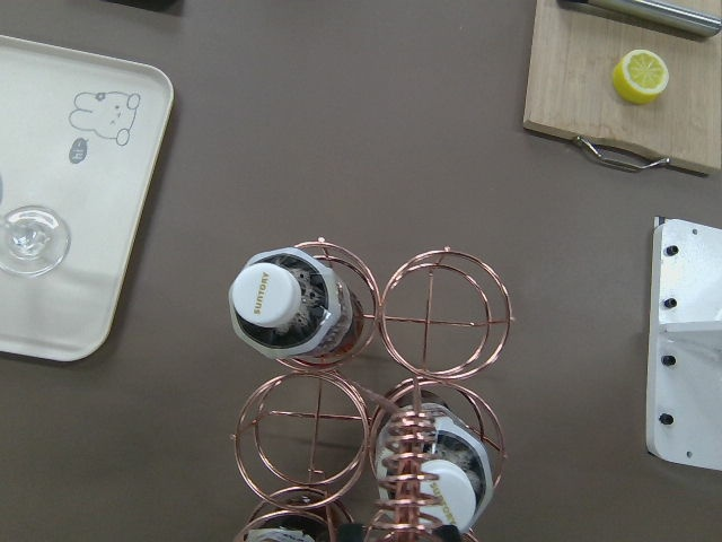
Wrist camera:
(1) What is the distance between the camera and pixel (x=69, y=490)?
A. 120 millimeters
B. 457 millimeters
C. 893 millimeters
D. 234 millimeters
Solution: B.
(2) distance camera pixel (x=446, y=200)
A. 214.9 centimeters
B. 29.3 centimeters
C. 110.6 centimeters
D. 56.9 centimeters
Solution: D.
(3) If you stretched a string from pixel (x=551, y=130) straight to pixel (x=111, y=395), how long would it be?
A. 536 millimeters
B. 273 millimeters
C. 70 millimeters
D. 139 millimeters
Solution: A.
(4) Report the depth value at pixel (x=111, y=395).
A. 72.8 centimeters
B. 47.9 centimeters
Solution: B.
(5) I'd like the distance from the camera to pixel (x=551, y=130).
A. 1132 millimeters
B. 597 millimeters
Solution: B.
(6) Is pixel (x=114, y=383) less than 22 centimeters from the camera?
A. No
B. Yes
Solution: A.
